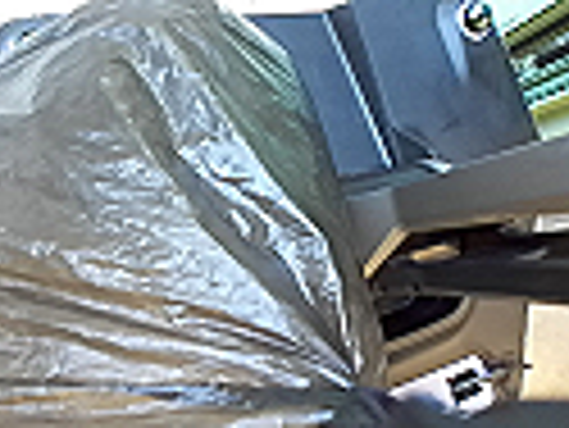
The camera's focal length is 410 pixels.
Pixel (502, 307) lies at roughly 506 mm from the camera.
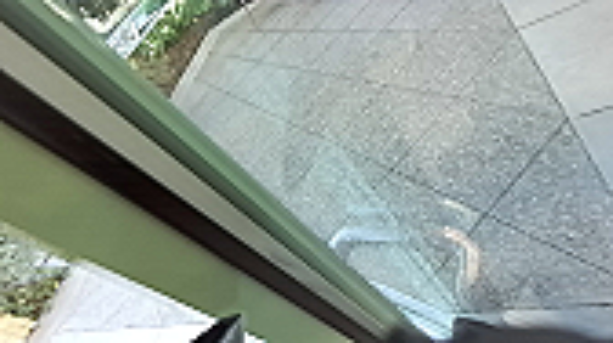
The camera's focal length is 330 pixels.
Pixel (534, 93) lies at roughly 1195 mm from the camera.
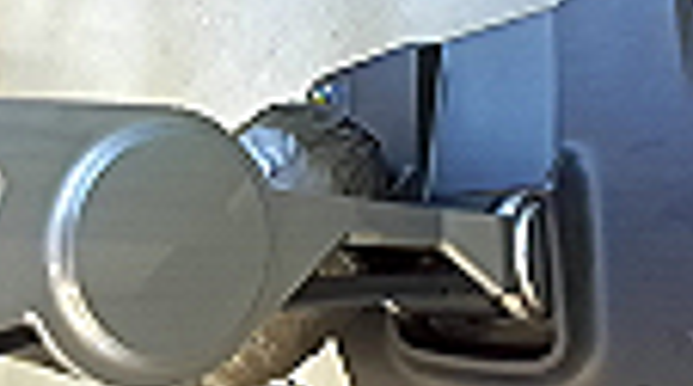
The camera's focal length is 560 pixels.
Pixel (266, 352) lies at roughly 554 mm from the camera.
